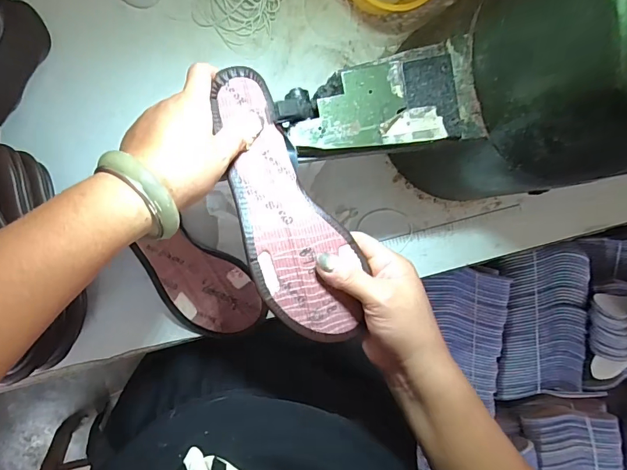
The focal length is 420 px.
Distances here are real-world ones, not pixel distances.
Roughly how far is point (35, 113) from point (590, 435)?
142.4 cm

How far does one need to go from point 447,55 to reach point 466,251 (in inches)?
11.35

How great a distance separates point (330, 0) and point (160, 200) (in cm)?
41.1

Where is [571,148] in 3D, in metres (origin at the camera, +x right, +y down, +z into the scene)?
(0.193, -0.063, 0.362)

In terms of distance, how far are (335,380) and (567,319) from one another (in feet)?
3.317

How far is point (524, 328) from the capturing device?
119.0 centimetres

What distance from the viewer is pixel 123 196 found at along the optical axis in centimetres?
25.7

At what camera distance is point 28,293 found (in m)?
0.216

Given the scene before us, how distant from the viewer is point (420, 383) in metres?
0.332

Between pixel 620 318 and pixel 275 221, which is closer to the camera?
pixel 275 221

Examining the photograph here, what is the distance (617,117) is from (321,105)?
0.673 ft

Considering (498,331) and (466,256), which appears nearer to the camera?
(466,256)

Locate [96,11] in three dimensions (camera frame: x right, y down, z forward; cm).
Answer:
(-26.0, -26.4, 50.2)

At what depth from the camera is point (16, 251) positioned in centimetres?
21.7

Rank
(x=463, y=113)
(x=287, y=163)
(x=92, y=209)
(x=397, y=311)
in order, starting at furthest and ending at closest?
(x=463, y=113)
(x=287, y=163)
(x=397, y=311)
(x=92, y=209)

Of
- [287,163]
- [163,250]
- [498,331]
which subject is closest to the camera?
[287,163]

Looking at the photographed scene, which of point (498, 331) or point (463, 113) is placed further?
point (498, 331)

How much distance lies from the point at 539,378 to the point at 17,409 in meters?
1.491

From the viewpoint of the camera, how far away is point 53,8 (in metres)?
0.482

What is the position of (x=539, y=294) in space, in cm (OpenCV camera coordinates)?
(58.8, 16.5, 120.3)

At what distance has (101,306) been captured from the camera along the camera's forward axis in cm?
50.3

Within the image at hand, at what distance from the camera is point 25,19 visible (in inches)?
17.78

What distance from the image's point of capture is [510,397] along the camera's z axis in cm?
117.7
